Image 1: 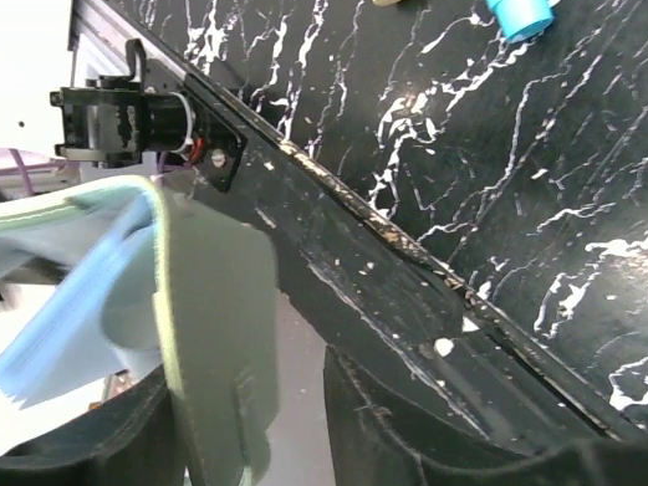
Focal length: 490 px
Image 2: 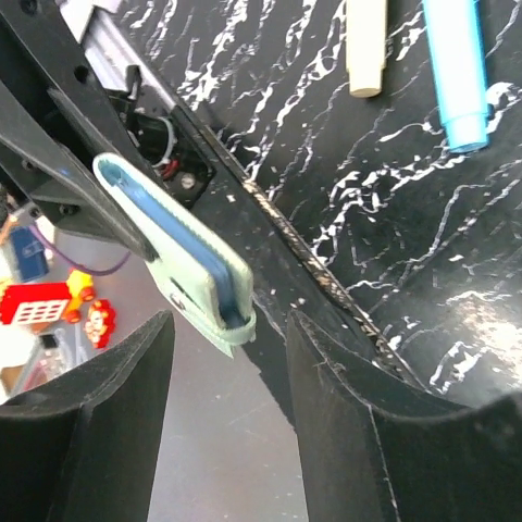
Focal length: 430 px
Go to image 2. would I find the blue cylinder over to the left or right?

right

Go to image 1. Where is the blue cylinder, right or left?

right

